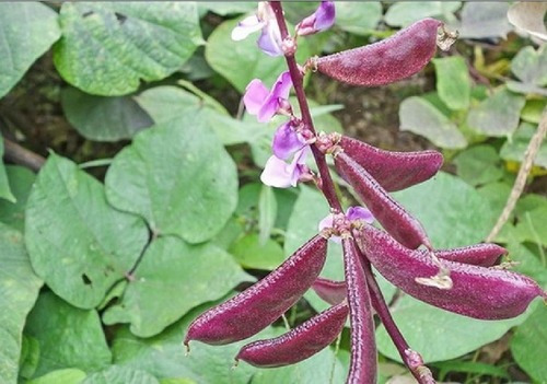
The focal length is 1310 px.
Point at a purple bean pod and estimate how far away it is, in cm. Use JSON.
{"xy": [262, 299], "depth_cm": 59.7}
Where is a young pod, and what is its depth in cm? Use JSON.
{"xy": [464, 280], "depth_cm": 57.5}
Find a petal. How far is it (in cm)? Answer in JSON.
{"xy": [287, 141], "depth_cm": 61.5}
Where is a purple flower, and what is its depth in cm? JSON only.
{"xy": [268, 97], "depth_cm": 60.9}
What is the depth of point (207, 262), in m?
0.90
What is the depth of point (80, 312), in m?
0.88
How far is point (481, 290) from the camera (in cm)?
57.5
